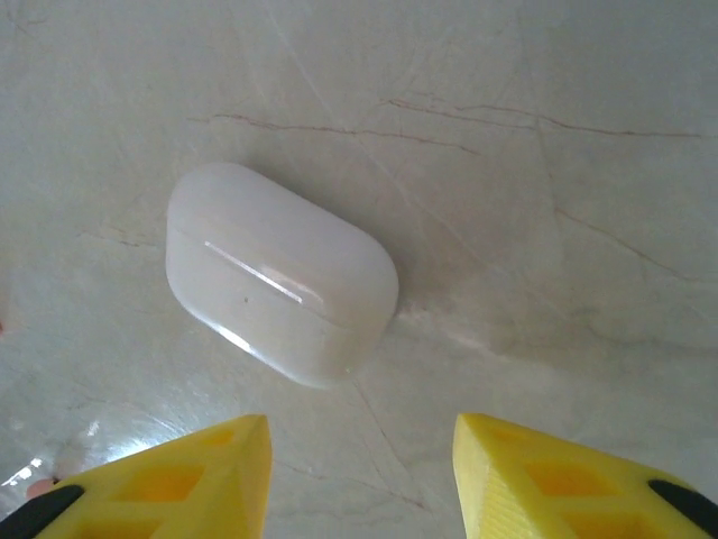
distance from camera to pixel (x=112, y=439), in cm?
21.5cm
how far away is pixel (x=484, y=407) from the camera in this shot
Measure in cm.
11.2cm
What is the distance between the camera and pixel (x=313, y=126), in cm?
10.0cm
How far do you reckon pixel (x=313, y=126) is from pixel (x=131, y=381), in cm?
14.2cm
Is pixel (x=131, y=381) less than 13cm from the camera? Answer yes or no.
no
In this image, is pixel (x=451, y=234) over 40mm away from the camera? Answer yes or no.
yes
